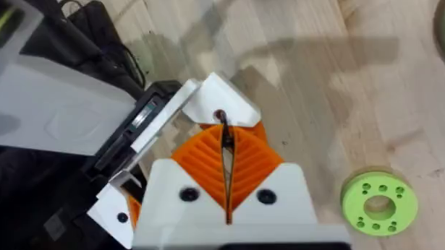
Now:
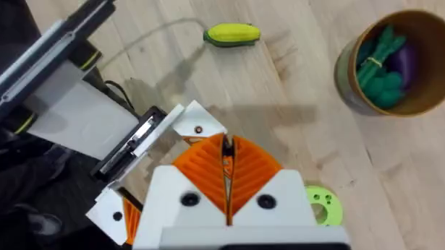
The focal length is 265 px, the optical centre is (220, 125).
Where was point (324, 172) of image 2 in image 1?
[397, 156]
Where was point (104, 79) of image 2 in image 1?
[120, 34]
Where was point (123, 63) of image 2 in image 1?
[139, 13]
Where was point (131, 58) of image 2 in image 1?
[148, 6]
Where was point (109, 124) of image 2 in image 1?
[86, 106]
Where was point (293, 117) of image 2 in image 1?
[360, 81]
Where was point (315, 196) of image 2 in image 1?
[380, 187]
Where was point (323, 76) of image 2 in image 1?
[413, 20]
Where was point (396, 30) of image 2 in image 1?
out of view
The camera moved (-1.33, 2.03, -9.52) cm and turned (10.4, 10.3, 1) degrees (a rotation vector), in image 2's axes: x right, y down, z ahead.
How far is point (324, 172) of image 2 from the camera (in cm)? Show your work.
In image 1: (397, 156)
Lens distortion: small
With the camera's turn undone = (397, 156) rotated by (-10.4, -10.3, -1) degrees = (340, 198)
Parallax in y = 198 − 172 = 26 px
Pixels from centre = 198 − 125 = 73 px
Depth = (focal length × move down − pixels from centre × move ahead) ÷ parallax = (265 × 2.03 − 73 × (-9.52)) ÷ 26 = (537.95 − (-694.96)) ÷ 26 = 1232.91 ÷ 26 = 47.4 cm
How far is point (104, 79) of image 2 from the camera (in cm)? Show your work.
In image 1: (120, 34)
Lens distortion: small
With the camera's turn undone = (120, 34) rotated by (-10.4, -10.3, -1) degrees = (66, 82)
Parallax in x = 66 − 104 = -38 px
Pixels from centre = 66 − 220 = -154 px
Depth = (focal length × move right − pixels from centre × move ahead) ÷ parallax = (265 × (-1.33) − (-154) × (-9.52)) ÷ (-38) = (-352.45 − 1466.08) ÷ (-38) = -1818.53 ÷ (-38) = 47.9 cm
